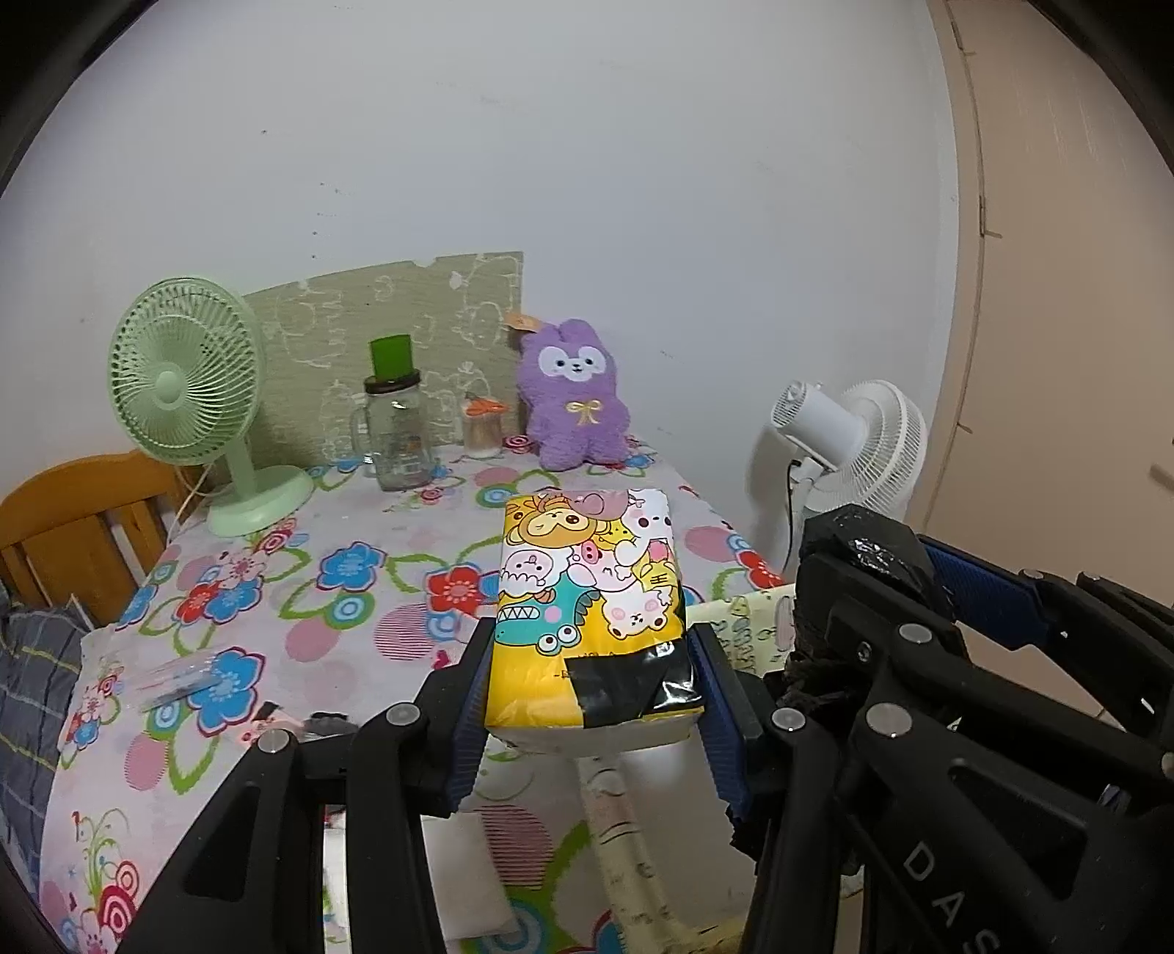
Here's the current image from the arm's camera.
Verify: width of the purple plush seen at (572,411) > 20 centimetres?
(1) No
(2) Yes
(1)

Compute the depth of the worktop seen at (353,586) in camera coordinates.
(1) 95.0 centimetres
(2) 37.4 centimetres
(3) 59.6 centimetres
(2)

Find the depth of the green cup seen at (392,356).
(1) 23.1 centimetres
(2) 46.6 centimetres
(2)

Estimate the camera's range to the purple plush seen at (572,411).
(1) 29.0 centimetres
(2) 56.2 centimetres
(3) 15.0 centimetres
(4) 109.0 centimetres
(2)

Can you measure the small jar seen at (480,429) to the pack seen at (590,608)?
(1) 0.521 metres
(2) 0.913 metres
(1)

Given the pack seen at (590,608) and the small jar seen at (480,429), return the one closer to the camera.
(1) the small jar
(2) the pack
(2)

